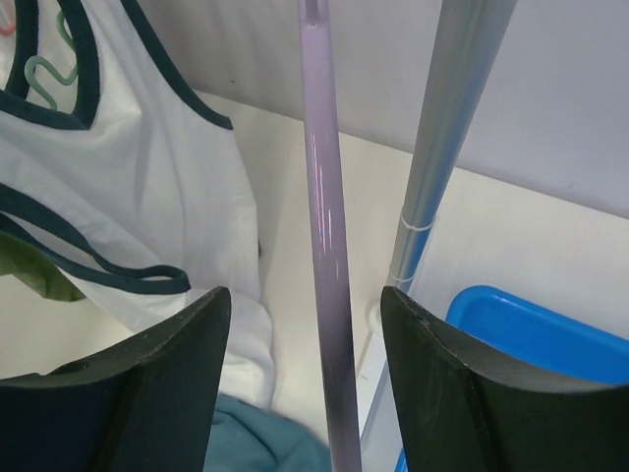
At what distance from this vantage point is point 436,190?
191 millimetres

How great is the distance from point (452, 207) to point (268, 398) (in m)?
0.409

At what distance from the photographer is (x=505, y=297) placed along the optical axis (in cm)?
45.0

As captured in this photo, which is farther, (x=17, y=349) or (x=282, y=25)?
(x=17, y=349)

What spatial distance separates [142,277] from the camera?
1.238 ft

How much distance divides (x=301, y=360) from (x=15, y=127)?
437mm

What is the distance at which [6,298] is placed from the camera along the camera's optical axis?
2.000ft

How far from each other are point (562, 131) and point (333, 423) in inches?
21.38

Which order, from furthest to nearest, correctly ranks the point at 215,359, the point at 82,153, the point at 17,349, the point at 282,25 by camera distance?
the point at 17,349 → the point at 282,25 → the point at 82,153 → the point at 215,359

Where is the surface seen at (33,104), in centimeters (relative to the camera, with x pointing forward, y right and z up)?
(24.4, -18.0, 8.6)

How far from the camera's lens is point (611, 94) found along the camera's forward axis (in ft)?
1.460

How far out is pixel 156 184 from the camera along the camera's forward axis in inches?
16.15

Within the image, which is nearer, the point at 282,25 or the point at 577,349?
the point at 577,349

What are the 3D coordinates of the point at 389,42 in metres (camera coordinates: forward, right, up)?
(0.496, 0.098, 0.255)

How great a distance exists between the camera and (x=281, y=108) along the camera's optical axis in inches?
27.87

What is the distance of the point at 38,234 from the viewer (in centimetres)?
27.6

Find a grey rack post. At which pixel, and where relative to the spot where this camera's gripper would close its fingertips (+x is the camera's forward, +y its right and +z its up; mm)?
[447,138], offset (3, 57, 60)

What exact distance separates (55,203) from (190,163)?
0.174 meters
